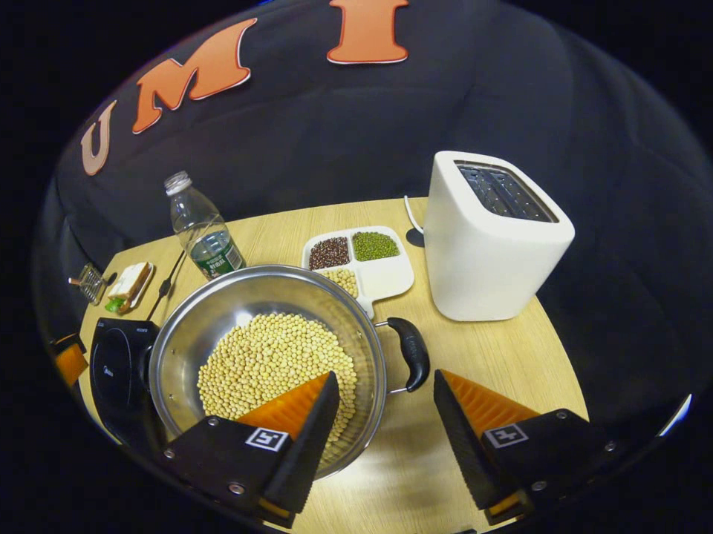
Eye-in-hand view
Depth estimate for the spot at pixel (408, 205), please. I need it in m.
0.470 m
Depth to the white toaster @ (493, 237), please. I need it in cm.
15.6 cm
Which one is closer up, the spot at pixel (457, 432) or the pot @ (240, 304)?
the spot at pixel (457, 432)
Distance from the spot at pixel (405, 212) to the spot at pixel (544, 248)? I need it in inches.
12.8 in
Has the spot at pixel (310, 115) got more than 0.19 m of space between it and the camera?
yes
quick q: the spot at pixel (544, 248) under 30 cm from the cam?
yes
